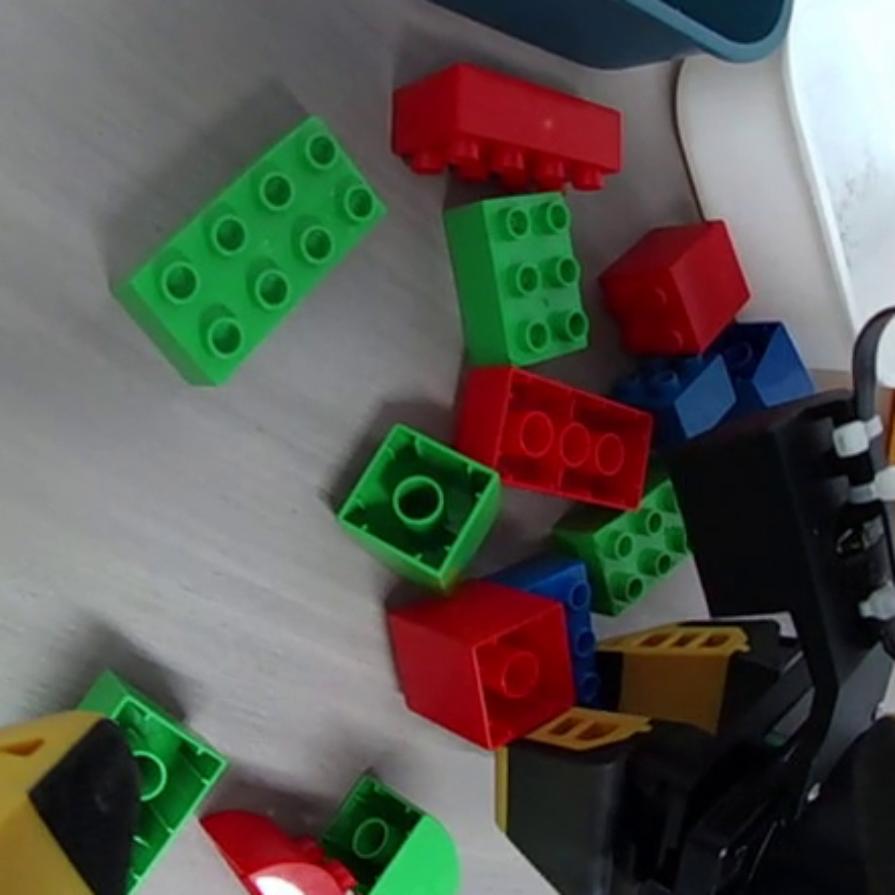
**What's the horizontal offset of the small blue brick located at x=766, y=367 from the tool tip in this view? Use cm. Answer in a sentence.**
The side-to-side move that centers the gripper on the small blue brick located at x=766, y=367 is 11.0 cm right.

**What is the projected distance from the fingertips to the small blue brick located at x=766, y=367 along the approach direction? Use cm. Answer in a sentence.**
The gripper's remaining advance to be level with the small blue brick located at x=766, y=367 is 21.5 cm.

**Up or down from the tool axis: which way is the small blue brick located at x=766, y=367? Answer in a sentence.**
To aim directly at the small blue brick located at x=766, y=367, the end effector must shift, in its own frame, down.

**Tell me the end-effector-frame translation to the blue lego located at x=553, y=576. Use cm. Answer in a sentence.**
In the end effector's own frame, reaching the blue lego located at x=553, y=576 takes a move of 2.4 cm right, 8.5 cm down and 13.8 cm forward.

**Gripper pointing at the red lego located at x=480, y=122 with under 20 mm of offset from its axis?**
Nope

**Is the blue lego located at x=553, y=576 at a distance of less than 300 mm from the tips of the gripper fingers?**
Yep

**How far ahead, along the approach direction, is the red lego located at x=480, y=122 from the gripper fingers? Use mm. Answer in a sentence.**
Depth-wise, along the approach, the red lego located at x=480, y=122 lies in front of the fingers by 168 mm.

